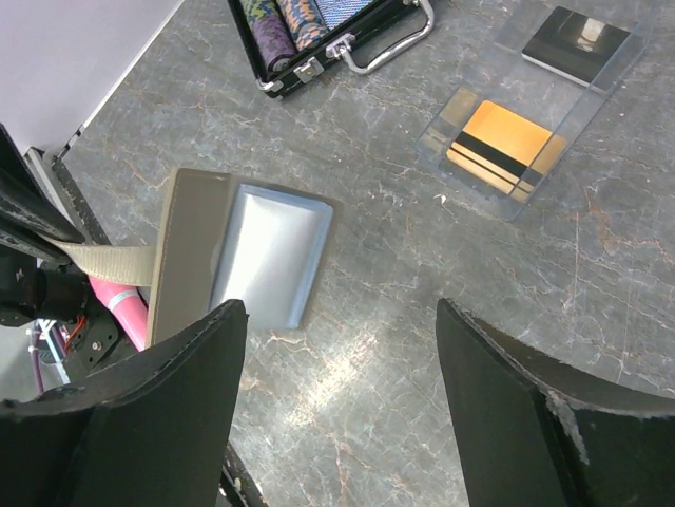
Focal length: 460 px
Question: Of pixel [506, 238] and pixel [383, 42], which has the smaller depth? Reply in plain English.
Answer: Pixel [506, 238] is closer to the camera.

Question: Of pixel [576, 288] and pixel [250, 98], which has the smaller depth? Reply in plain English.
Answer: Pixel [576, 288] is closer to the camera.

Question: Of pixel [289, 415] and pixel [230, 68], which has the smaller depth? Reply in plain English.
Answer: Pixel [289, 415] is closer to the camera.

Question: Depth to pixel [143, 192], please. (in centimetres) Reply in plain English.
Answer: The camera is 61.7 centimetres from pixel [143, 192].

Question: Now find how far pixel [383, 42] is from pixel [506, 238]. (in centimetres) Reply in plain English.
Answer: Around 26.0 centimetres, point to point.

